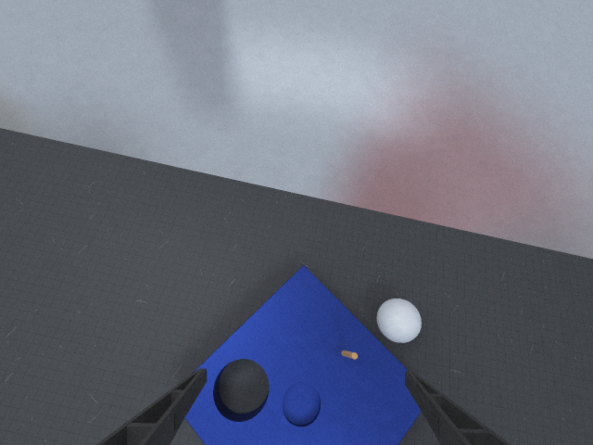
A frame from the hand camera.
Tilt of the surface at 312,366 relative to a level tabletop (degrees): 0°
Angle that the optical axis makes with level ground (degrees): 68°
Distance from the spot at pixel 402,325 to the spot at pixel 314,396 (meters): 0.10 m
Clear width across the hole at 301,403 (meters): 0.03 m
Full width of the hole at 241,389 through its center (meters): 0.05 m
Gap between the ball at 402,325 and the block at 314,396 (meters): 0.01 m
